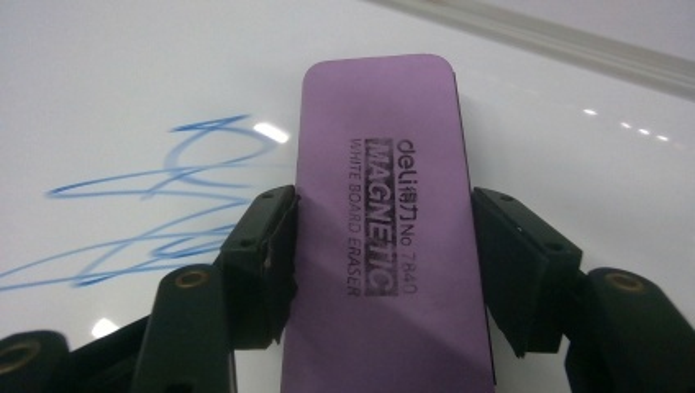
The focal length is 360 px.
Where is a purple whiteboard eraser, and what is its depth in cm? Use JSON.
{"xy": [387, 331], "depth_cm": 7.9}
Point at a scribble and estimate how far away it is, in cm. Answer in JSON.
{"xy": [172, 244], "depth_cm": 13.1}
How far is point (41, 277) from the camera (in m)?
0.131
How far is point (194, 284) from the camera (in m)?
0.063
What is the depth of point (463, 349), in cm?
7.6
